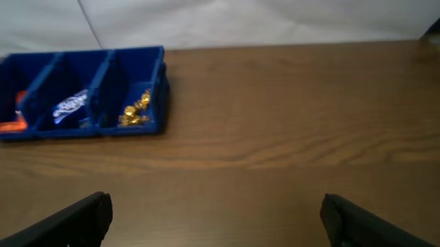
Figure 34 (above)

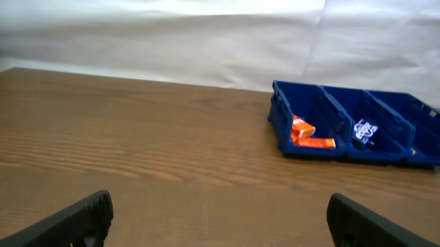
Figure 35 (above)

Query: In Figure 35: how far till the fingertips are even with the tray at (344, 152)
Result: 24.1 cm
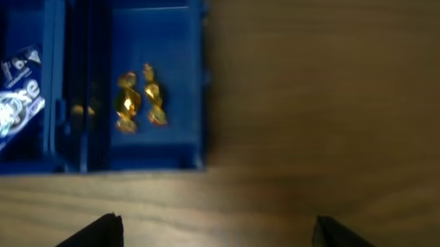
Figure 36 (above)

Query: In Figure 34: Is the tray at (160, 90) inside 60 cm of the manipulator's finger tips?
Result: yes
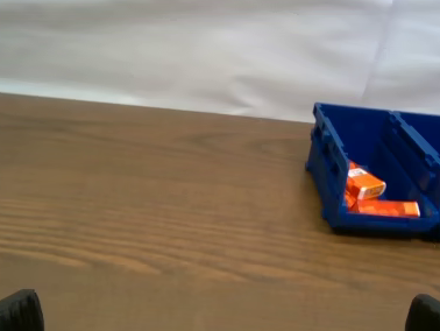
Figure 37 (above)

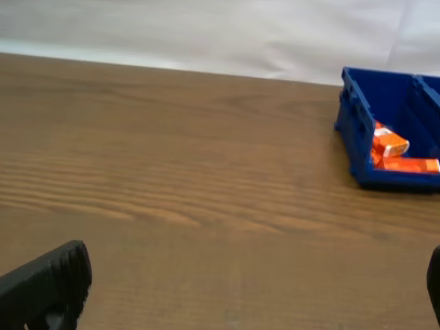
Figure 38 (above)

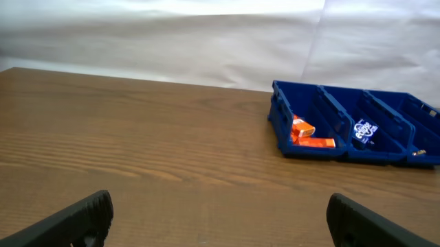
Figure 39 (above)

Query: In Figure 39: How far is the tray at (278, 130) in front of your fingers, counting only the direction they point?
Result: 29.9 cm
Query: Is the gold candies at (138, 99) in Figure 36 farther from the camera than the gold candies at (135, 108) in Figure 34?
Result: no
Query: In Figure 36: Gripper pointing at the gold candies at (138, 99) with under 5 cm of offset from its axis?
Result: no
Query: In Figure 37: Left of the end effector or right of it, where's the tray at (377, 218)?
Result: right
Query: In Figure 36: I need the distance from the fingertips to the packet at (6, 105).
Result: 21.0 cm
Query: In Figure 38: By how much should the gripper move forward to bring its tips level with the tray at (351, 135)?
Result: 30.5 cm
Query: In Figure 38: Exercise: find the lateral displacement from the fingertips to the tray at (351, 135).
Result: right by 9.8 cm
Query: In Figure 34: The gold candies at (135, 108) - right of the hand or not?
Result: no
